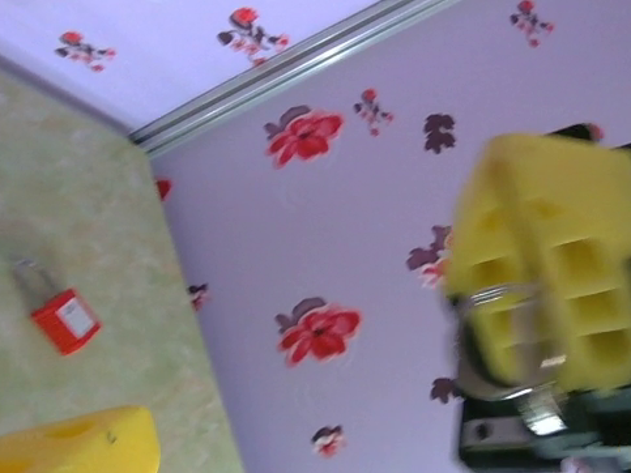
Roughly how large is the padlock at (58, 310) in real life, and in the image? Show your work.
Actual size ≈ 9.3 cm
Endpoints: (16, 260), (86, 343)
Size in pixels = √((86 − 16)² + (343 − 260)²) = 109 px
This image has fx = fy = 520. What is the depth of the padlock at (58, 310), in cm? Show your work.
Distance from the camera = focal length × actual size / size in pixels = 520 × 9.3 / 109 = 44.4 cm
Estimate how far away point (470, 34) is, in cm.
70.9
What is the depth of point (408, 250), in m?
0.678
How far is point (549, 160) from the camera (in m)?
0.114
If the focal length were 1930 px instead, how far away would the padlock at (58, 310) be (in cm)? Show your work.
Distance from the camera = focal length × actual size / size in pixels = 1930 × 9.3 / 109 = 164.7 cm
